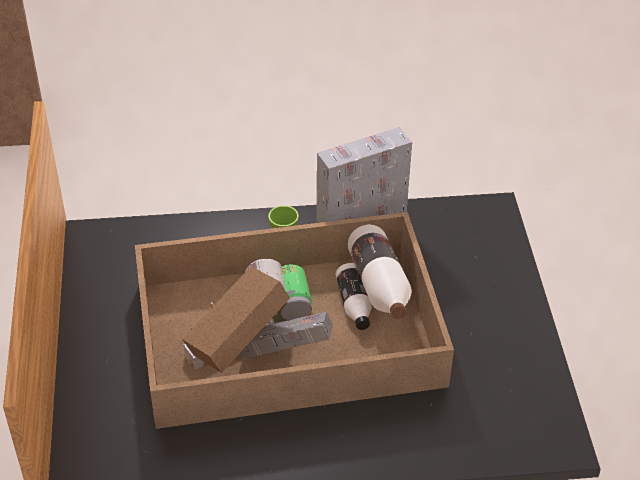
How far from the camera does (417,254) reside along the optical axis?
8.538ft

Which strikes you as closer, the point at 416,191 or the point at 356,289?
the point at 356,289

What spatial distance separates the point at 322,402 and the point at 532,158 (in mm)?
2161

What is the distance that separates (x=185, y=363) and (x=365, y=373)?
0.388 m

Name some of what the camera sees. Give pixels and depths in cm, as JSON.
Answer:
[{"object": "jar", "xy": [296, 293], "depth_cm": 258.1}]

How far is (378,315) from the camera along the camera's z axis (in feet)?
8.644

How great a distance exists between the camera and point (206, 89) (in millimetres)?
4652

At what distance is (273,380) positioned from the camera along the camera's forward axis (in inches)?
93.78

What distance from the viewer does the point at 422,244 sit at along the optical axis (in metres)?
2.793

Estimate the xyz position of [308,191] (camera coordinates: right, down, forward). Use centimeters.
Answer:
(-4.0, -16.9, 425.3)

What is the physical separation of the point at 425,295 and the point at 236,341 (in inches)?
16.65

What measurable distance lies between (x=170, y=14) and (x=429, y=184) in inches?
56.20

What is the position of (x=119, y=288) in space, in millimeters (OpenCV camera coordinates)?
(-442, 107, 2688)

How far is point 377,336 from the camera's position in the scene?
2.593 meters

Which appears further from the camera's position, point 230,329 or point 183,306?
point 183,306

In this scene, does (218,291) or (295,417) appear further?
(218,291)

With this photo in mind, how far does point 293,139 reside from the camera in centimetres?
444.9

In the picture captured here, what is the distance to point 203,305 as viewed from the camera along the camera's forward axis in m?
2.651
